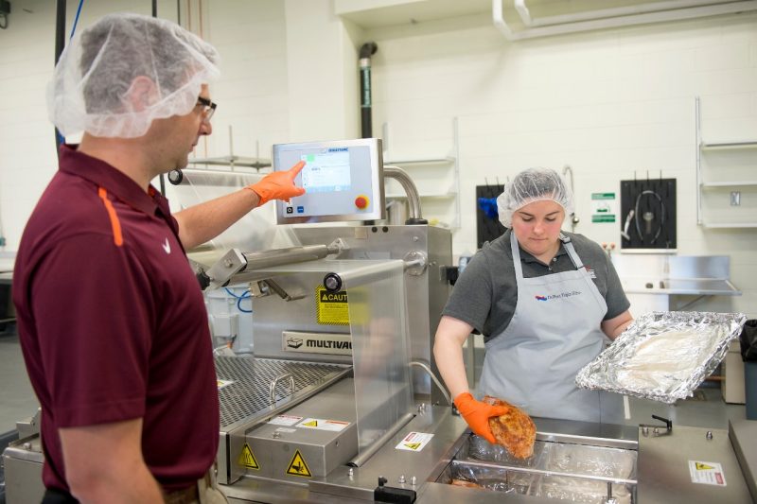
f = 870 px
3D distance between the gray apron at <551, 345> and the clear plastic film at <378, 349> (centimetres): 55
the woman in gray apron at <534, 312> ↔ the foil-covered tray at <662, 355> distance (centimetres): 36
the gray apron at <551, 345> depth (centimetres): 249
closer one (the foil-covered tray at <662, 355>, the maroon polo shirt): maroon polo shirt
more distant of the spot at <565, 293> / the spot at <175, 384>: spot at <565, 293>
